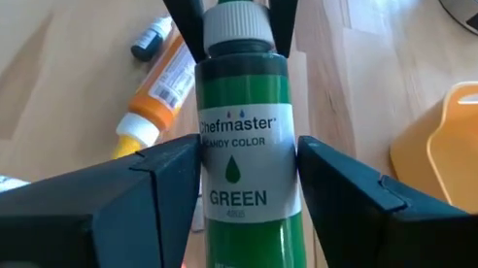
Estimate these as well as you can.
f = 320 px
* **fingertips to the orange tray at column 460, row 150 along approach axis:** 16.6 cm
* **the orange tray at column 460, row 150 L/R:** right
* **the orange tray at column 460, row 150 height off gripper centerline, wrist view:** down: 10.0 cm
